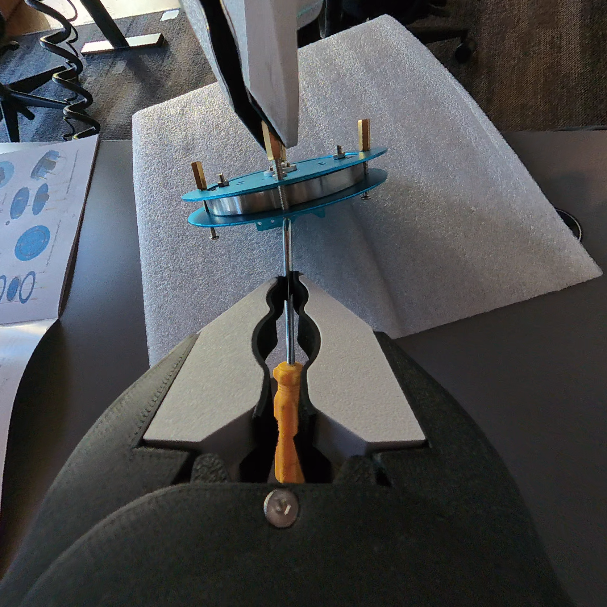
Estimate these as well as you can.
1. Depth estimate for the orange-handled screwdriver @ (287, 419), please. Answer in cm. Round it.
15
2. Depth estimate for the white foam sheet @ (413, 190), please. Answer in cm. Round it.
21
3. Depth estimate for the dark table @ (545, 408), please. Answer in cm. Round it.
16
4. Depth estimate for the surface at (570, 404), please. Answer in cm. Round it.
15
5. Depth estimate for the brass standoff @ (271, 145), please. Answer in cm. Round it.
12
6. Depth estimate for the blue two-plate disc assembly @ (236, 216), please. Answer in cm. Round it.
14
